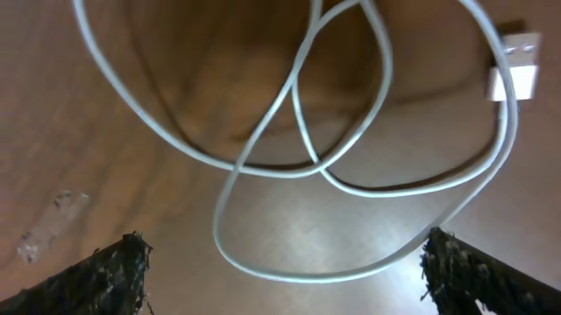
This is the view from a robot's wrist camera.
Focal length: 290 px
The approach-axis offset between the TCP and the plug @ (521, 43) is 5.3 cm.
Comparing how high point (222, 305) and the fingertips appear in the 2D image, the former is lower.
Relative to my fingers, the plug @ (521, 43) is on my right.
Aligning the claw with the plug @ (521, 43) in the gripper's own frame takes 9.9 cm right and 6.5 cm up.
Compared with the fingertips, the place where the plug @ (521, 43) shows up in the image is higher.
